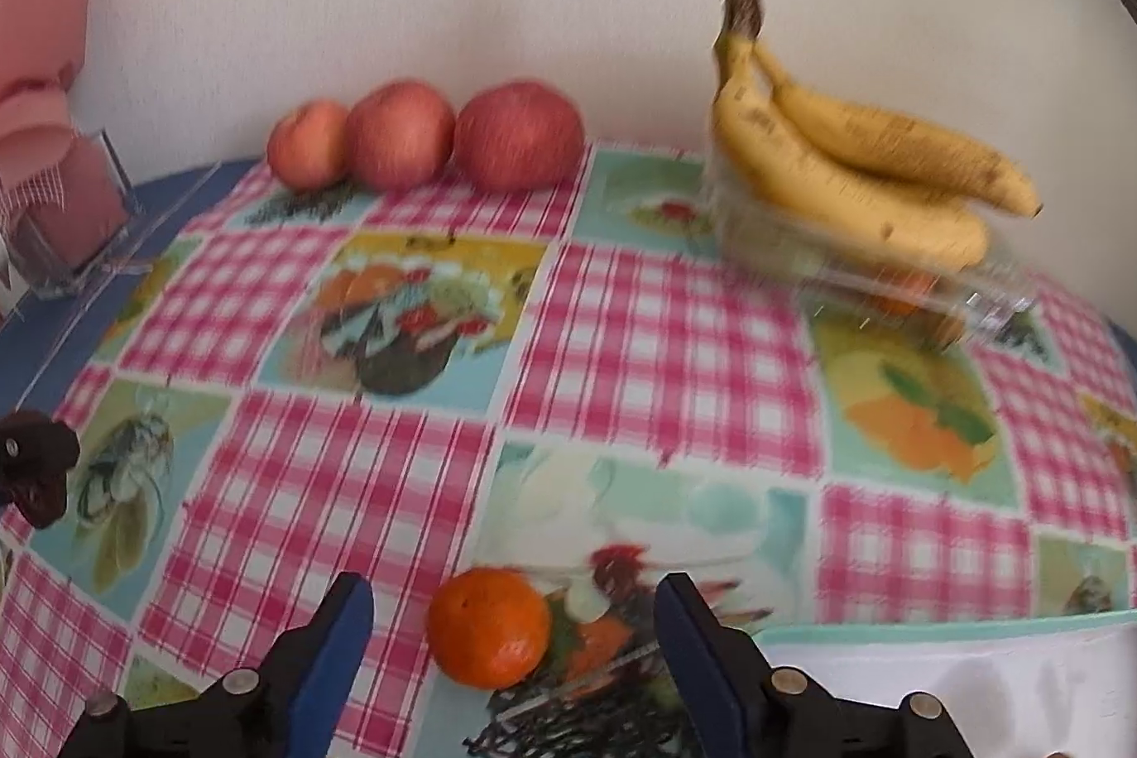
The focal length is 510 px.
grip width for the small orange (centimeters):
3
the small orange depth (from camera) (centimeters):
13
